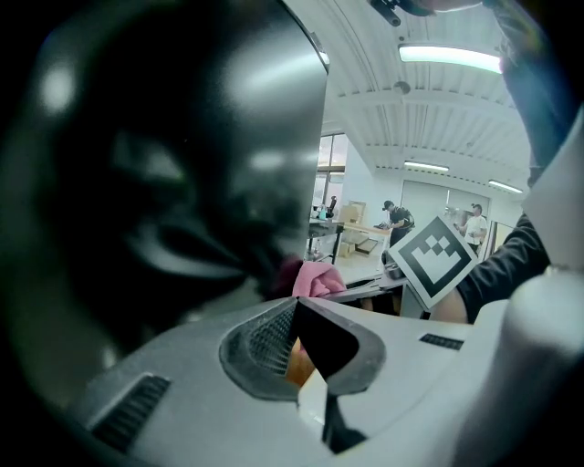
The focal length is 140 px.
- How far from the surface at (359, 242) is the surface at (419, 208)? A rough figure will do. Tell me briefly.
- 2.7 m or so.
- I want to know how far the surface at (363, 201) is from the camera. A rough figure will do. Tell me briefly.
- 5.0 m from the camera.
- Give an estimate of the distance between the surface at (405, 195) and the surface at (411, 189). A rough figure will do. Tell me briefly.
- About 0.3 m, straight-line.
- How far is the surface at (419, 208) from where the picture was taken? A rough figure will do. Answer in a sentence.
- That's 3.9 m.
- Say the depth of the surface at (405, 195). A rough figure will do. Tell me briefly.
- 4.1 m from the camera.
